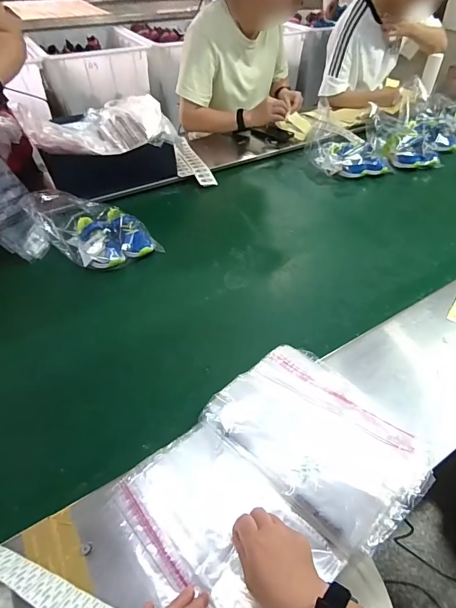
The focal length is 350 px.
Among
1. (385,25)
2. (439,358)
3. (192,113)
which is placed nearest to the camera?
(439,358)

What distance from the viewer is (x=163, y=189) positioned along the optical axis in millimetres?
1163

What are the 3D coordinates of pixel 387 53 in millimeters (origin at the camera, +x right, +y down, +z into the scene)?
(693, -1077, 1561)

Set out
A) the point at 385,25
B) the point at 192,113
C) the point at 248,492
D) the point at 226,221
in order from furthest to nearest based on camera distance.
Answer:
the point at 385,25
the point at 192,113
the point at 226,221
the point at 248,492

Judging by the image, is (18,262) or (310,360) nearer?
(310,360)

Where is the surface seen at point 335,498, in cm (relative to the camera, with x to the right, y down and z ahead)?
(13.3, 24.2, 41.6)

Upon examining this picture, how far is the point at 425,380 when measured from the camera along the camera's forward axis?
56.9 cm

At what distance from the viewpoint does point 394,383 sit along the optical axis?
565 mm

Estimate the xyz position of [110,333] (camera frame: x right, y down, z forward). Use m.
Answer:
(-0.229, 0.059, 0.712)

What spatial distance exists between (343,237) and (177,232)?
0.445m

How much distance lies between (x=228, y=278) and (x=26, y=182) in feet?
2.367

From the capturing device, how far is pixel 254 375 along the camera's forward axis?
22.23 inches

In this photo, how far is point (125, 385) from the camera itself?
632mm

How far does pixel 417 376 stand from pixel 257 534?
0.376m

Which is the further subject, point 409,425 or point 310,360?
point 310,360

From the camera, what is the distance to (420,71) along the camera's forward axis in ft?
5.390

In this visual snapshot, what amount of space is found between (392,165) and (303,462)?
113.3 centimetres

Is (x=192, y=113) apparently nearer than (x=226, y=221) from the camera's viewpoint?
No

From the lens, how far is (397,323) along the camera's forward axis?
68.7cm

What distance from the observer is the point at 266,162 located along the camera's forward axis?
1.290 m

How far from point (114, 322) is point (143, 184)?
55.4cm

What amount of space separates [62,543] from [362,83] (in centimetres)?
190.2

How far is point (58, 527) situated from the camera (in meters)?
0.451
